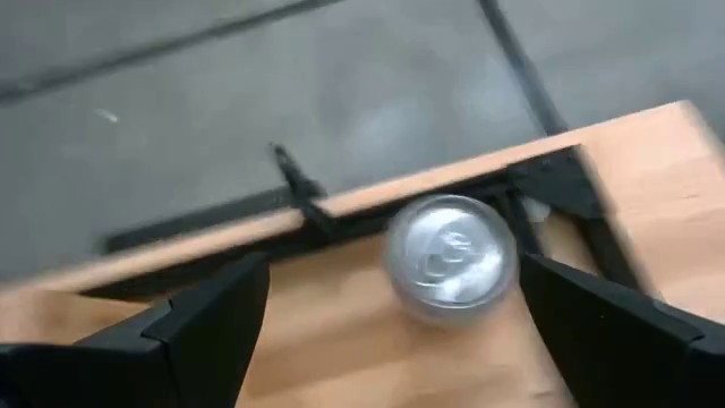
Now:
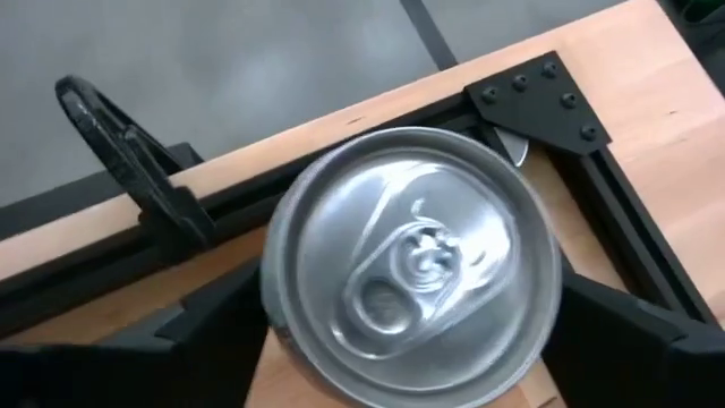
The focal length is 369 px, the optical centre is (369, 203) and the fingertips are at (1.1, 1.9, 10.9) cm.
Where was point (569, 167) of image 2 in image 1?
[582, 227]
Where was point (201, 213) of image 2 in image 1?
[334, 225]
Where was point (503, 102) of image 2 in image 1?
[532, 178]
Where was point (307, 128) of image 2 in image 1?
[401, 182]
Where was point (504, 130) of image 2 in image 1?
[531, 196]
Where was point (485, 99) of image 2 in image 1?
[519, 174]
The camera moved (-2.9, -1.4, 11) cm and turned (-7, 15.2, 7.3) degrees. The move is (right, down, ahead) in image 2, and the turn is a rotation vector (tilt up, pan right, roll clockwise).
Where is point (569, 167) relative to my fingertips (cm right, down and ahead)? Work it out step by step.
In image 1: (582, 227)
Lens distortion: small
Corrected for the turn = (582, 227) rotated by (7, -15.2, -7.3) degrees = (466, 163)
Shift in x = 466 - 569 = -103 px
Pixels from centre = 466 - 369 = 97 px
Depth = (focal length * move right - pixels from centre * move ahead) / shift = (369 * (-2.9) - 97 * 11) / (-103) = (-1070.1 - 1067) / (-103) = -2137.1 / (-103) = 20.7 cm
Right of the camera = (x - centre x) * depth / focal length = (569 - 369) * 20.7 / 369 = 11.2 cm
Down from the camera = (y - centre y) * depth / focal length = (167 - 203) * 20.7 / 369 = -2.0 cm
Offset = (right, down, depth) - fingertips = (11.2, -2.0, 20.7) - (1.1, 1.9, 10.9) = (10.1, -3.9, 9.8) cm
Between the fingers? no
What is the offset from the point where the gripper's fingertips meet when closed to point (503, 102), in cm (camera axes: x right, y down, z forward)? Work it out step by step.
In image 1: (532, 178)
Lens distortion: small
Corrected for the turn = (532, 178) rotated by (7, -15.2, -7.3) degrees = (420, 122)
Shift in x = 420 - 503 = -83 px
Pixels from centre = 420 - 369 = 51 px
Depth = (focal length * move right - pixels from centre * move ahead) / shift = (369 * (-2.9) - 51 * 11) / (-83) = (-1070.1 - 561) / (-83) = -1631.1 / (-83) = 19.7 cm
Right of the camera = (x - centre x) * depth / focal length = (503 - 369) * 19.7 / 369 = 7.2 cm
Down from the camera = (y - centre y) * depth / focal length = (102 - 203) * 19.7 / 369 = -5.4 cm
Offset = (right, down, depth) - fingertips = (7.2, -5.4, 19.7) - (1.1, 1.9, 10.9) = (6.1, -7.3, 8.8) cm
Between the fingers? no
